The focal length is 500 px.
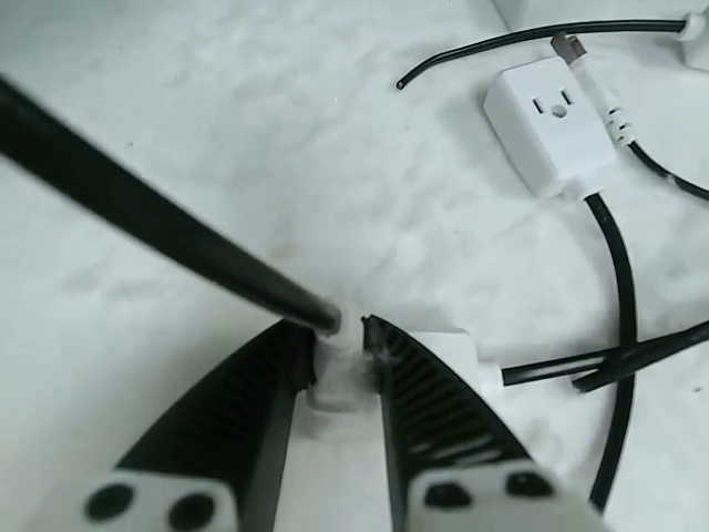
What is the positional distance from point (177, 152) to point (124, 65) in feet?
0.16

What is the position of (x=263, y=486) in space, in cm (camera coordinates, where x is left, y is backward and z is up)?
(1.8, -9.0, -3.9)

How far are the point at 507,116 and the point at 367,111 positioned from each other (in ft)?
0.18

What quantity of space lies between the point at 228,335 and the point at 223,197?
0.05 meters

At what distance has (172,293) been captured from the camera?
163 mm

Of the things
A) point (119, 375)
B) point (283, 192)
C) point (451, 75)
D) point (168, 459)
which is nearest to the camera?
point (168, 459)

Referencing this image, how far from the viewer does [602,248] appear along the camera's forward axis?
17.9 cm

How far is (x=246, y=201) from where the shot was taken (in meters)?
0.18

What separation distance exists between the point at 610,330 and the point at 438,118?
0.10 m

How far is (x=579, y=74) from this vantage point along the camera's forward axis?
7.82 inches

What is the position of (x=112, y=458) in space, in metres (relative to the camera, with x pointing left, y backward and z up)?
(0.072, -0.142, -0.054)

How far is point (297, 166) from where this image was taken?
186 mm

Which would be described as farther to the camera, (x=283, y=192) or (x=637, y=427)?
(x=283, y=192)

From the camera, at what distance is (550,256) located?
0.18 m

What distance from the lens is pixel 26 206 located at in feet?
0.57

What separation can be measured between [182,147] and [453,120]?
0.10 m

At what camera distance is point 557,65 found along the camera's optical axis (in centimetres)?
18.6

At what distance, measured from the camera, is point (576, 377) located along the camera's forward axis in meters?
0.16

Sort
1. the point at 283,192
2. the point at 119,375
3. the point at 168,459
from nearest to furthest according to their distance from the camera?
the point at 168,459, the point at 119,375, the point at 283,192

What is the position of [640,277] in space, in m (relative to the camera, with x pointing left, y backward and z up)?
(-0.096, -0.175, -0.004)

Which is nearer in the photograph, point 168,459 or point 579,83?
point 168,459

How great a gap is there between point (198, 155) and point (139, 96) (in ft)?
0.12

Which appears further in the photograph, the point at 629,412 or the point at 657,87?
the point at 657,87
